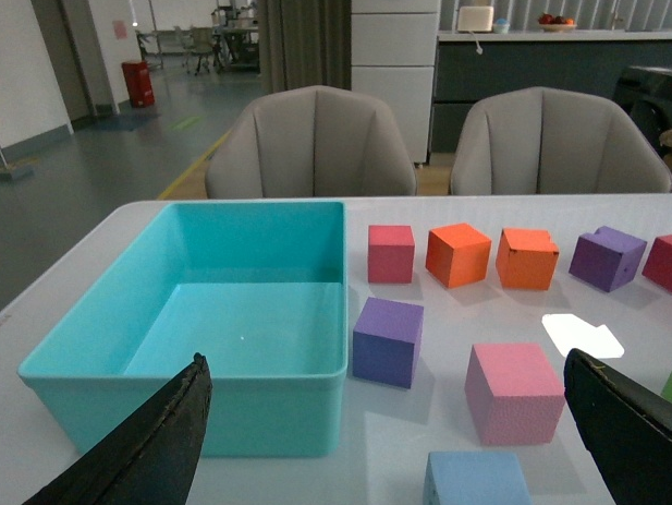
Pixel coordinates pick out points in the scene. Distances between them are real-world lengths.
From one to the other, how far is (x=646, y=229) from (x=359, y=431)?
65.2cm

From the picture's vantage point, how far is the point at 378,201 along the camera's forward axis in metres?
0.866

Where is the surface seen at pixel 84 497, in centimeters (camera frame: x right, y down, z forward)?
(-3.6, 3.5, 6.1)

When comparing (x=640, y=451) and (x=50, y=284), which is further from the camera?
(x=50, y=284)

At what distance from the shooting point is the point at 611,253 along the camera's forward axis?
1.780 feet

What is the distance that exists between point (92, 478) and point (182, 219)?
21.90 inches

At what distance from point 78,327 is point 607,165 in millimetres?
1094

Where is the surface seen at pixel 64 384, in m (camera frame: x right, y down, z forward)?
(-0.192, 0.093, 0.303)

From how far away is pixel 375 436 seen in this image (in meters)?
0.376

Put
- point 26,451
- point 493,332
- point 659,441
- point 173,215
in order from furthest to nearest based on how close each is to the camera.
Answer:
1. point 173,215
2. point 493,332
3. point 26,451
4. point 659,441

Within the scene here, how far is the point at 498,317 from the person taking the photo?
1.721ft

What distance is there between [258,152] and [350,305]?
59.1 centimetres

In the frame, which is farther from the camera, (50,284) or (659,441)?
(50,284)

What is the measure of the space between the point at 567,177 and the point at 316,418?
96.3 centimetres

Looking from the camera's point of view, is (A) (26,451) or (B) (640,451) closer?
(B) (640,451)

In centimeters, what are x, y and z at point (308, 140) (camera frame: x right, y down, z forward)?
(-6.4, -26.5, 103.4)

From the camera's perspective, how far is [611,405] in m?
0.083

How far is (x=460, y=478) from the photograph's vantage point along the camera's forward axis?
0.893ft

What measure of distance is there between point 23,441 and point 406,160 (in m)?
0.823

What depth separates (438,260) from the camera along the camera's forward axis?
0.581m

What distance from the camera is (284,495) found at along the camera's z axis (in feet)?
1.083

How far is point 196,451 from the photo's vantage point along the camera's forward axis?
0.090 meters

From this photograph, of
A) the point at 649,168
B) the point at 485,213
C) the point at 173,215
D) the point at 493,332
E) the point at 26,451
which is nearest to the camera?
the point at 26,451
